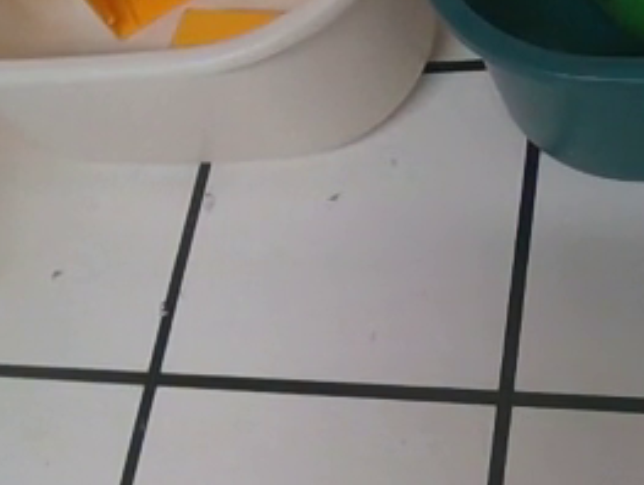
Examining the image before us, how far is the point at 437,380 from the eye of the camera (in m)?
0.241

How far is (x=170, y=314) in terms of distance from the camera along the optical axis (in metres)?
0.280

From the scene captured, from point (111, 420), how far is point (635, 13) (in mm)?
177

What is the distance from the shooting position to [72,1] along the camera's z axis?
1.130 feet

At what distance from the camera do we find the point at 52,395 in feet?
0.923

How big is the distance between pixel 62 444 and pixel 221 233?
0.074 metres

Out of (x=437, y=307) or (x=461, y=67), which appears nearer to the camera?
(x=437, y=307)

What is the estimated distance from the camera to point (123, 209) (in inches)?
11.94

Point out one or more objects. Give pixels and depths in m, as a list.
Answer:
- white container [135, 99]: 0.254 m

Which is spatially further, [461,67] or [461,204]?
[461,67]

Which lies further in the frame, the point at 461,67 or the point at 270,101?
the point at 461,67

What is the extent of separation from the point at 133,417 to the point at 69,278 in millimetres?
53

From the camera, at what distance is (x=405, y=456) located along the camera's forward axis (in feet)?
0.771

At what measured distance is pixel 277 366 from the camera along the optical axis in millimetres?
260

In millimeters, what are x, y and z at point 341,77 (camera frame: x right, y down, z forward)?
(6, -41, 250)

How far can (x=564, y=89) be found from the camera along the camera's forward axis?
196 millimetres

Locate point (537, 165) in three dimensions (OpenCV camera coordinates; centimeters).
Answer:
(5.8, -2.1, 26.0)

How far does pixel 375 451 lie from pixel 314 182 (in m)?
0.084
